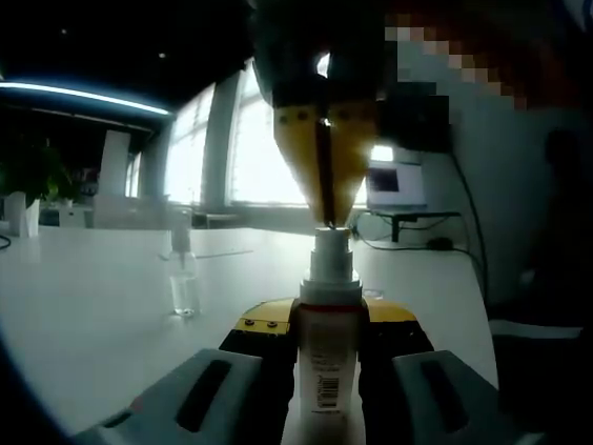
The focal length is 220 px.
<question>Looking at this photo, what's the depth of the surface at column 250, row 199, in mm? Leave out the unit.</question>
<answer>2107</answer>
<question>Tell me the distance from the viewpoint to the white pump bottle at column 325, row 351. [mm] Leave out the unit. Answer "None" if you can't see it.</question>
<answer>89</answer>
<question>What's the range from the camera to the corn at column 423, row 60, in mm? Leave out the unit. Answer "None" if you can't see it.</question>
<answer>None</answer>
